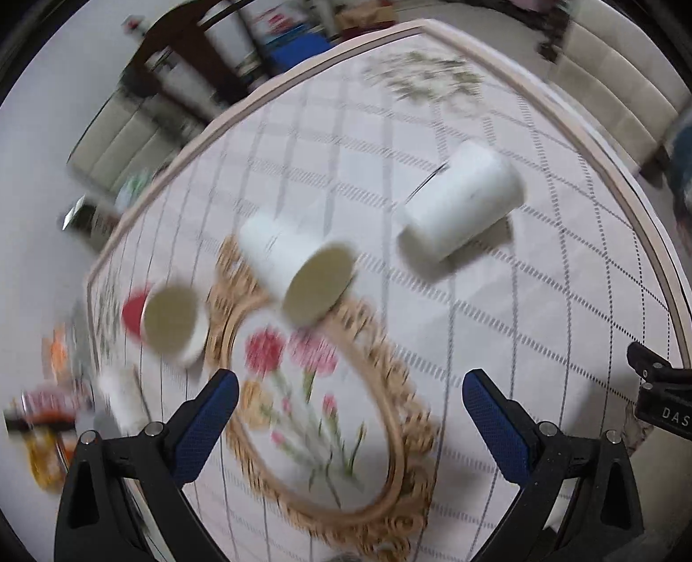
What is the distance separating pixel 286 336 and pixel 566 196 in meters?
0.332

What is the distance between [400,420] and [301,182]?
0.266m

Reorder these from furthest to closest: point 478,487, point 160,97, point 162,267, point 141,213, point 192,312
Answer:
point 160,97, point 141,213, point 162,267, point 192,312, point 478,487

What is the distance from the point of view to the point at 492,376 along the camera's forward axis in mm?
202

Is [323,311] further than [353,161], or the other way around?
[353,161]

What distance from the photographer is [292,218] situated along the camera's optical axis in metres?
0.285

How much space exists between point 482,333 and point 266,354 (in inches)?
8.23

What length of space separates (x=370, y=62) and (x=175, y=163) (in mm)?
368

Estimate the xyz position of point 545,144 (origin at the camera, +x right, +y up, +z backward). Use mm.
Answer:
(233, 163, -225)

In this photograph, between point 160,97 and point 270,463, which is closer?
point 270,463

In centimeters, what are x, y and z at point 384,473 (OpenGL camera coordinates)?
(3.6, -18.0, -20.7)

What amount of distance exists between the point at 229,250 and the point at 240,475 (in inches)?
10.75

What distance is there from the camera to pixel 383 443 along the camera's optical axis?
0.215 metres

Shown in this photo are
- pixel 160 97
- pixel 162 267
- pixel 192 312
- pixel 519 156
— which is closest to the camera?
pixel 519 156

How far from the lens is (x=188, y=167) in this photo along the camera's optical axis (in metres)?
0.370

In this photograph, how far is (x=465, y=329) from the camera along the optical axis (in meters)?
0.217

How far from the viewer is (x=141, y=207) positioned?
0.396 meters

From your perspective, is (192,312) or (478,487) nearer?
(478,487)

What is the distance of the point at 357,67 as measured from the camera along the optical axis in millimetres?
321

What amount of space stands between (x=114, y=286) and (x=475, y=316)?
1.907ft

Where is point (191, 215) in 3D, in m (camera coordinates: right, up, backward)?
(-0.222, 0.095, -0.339)

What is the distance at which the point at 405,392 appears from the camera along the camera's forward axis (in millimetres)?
220

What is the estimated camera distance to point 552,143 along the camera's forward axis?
0.729 ft
